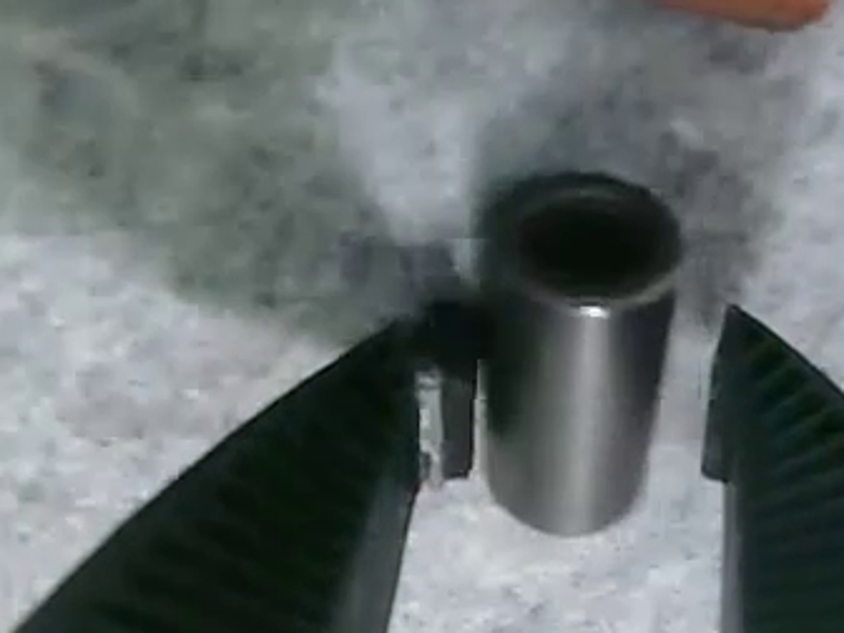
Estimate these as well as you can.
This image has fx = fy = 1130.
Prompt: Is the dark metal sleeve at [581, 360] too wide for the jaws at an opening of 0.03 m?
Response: no

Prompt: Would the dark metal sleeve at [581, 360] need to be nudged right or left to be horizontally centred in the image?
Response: left

